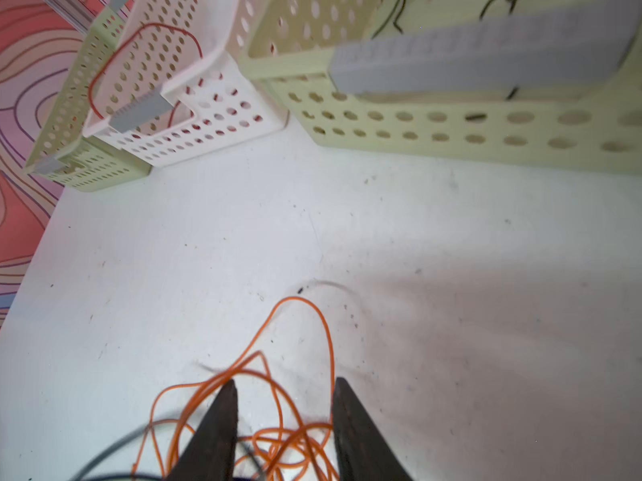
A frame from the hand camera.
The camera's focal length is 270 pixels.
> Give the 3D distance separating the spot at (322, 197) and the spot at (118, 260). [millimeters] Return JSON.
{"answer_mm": 268}
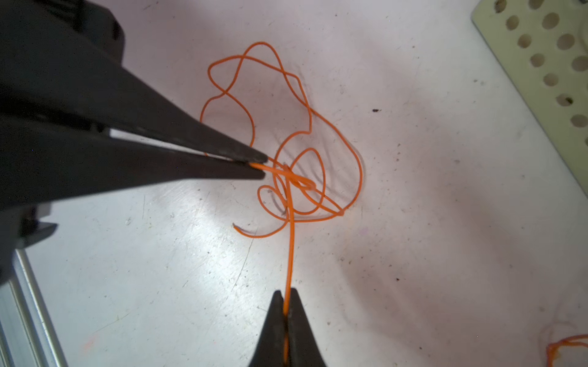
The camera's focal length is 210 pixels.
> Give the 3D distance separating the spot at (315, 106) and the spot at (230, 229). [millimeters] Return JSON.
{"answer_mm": 120}
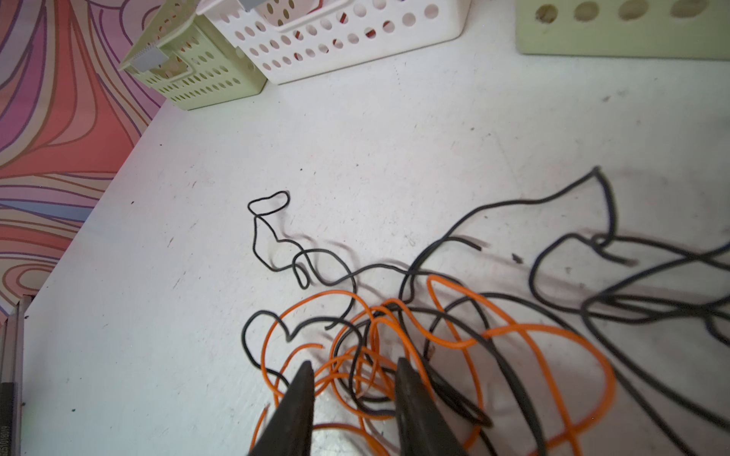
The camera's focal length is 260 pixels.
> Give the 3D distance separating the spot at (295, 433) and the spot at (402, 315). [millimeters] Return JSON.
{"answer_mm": 68}
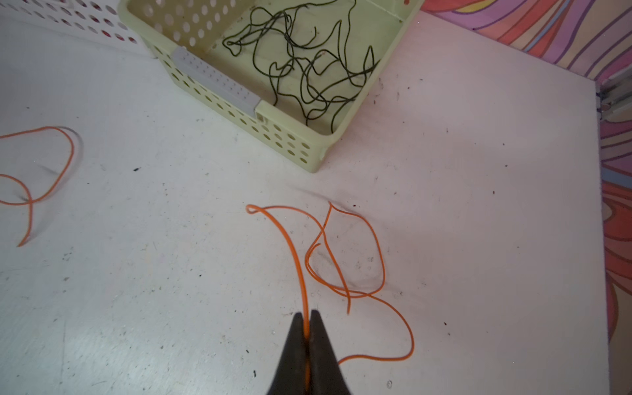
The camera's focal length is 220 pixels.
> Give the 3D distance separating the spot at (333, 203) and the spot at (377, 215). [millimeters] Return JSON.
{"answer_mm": 49}
